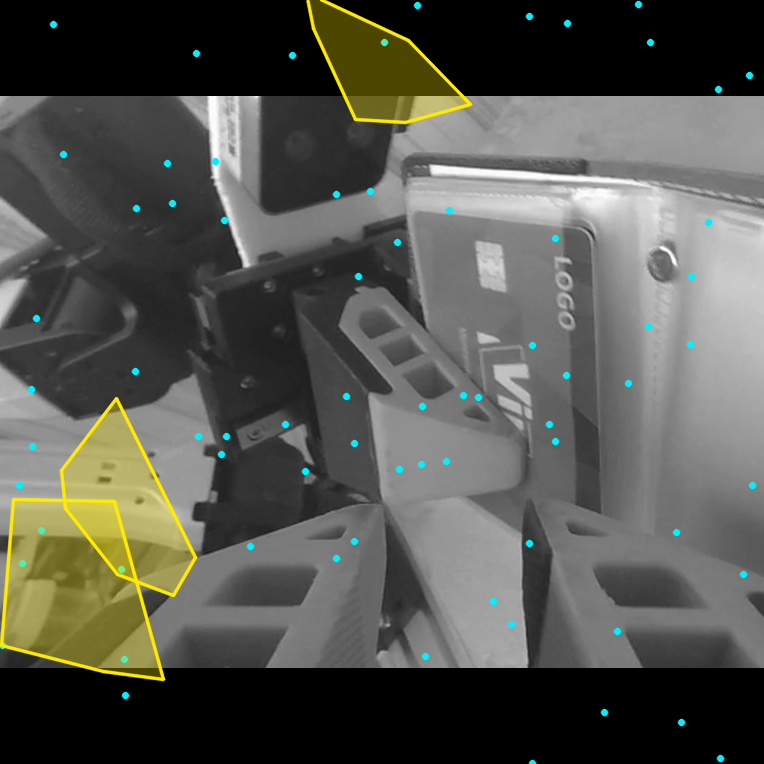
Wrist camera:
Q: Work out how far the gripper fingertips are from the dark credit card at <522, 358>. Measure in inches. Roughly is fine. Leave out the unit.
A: 2
